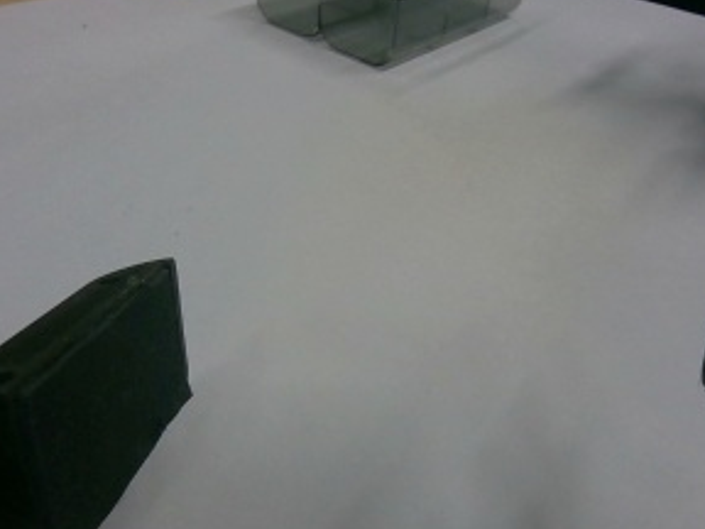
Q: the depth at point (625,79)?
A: 36.1 cm or so.
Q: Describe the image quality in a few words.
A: Dim, grainy and slightly soft.
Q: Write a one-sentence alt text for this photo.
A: A dark gripper finger over a mostly empty white surface, with a translucent grey plastic object at the top edge.
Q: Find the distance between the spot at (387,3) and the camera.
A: The camera is 31.5 cm from the spot at (387,3).
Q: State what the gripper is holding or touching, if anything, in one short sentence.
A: The gripper does not appear to be holding anything.
